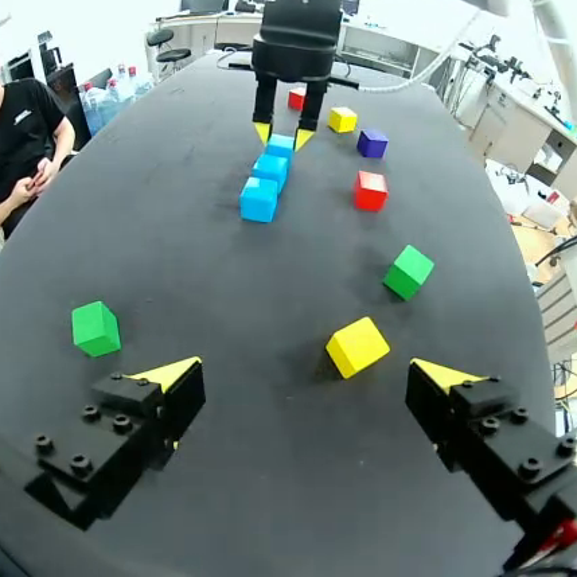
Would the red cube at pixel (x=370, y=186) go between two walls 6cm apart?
yes
